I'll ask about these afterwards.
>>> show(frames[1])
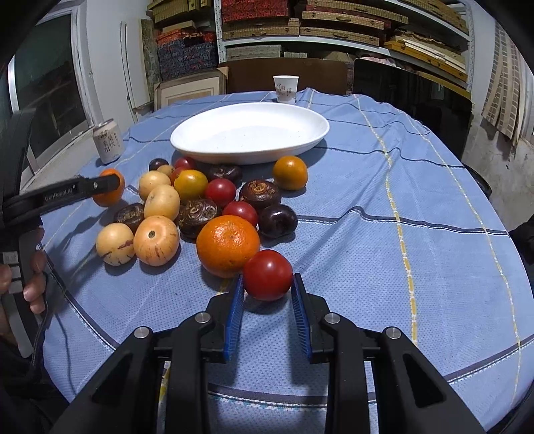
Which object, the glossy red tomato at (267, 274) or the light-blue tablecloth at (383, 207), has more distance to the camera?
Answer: The light-blue tablecloth sits farther back.
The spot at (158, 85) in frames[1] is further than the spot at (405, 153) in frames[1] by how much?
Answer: About 919 mm further away.
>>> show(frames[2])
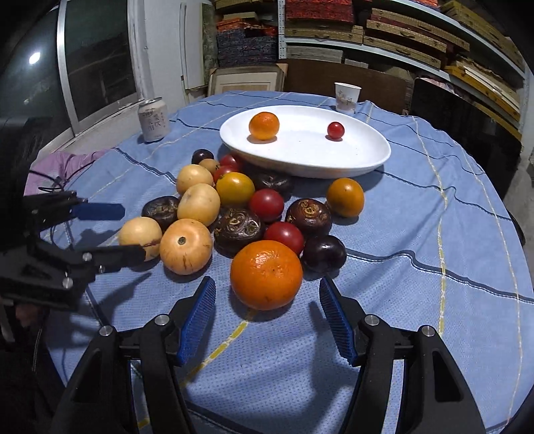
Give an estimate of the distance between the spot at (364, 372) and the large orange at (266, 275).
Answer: approx 77 mm
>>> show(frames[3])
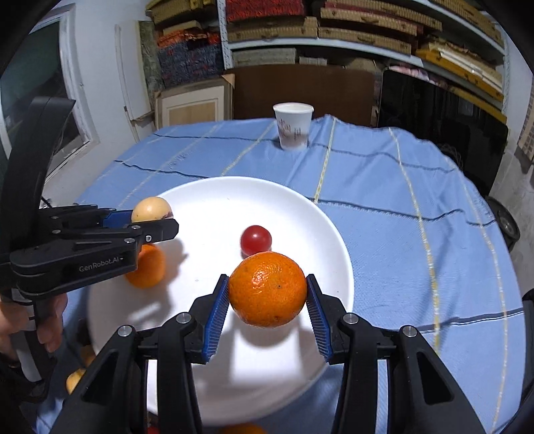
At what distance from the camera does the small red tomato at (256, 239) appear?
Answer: Somewhere near 186 mm.
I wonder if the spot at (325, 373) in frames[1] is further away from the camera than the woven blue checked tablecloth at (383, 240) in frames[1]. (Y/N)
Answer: N
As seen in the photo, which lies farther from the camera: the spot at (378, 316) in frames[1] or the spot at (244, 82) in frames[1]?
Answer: It's the spot at (244, 82) in frames[1].
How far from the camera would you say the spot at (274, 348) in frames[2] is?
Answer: Depth: 113 mm.
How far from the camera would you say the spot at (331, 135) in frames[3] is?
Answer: Approximately 414 mm.
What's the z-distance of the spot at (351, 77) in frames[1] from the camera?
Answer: Around 1009 mm.
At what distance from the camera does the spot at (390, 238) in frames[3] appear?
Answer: About 217 mm.
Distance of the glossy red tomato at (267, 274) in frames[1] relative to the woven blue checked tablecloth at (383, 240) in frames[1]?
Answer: My estimate is 122 mm.
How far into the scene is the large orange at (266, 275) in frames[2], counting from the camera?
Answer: The large orange at (266, 275) in frames[2] sits about 115 mm away.
